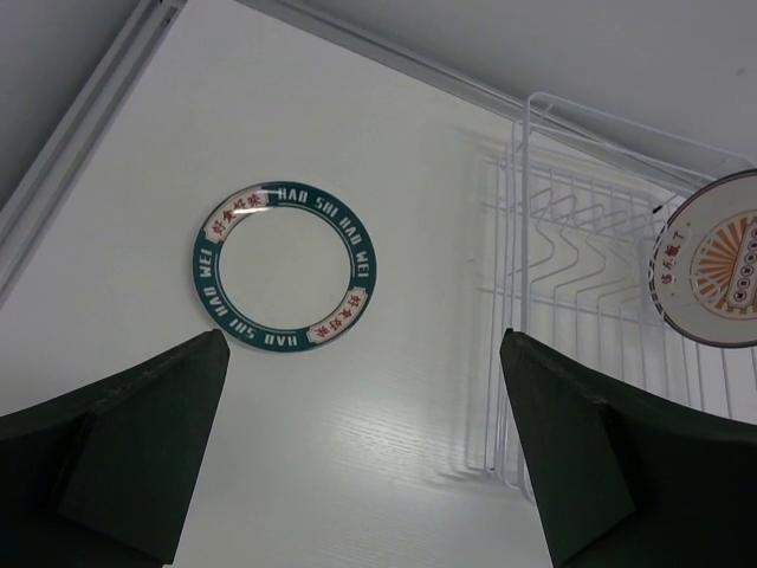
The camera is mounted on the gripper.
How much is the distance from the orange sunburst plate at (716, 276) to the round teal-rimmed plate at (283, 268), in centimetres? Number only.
47.1
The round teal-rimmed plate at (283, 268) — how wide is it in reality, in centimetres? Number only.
18.2
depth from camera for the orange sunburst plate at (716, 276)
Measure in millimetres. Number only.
506
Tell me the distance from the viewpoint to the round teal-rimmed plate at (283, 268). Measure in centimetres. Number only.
47.6
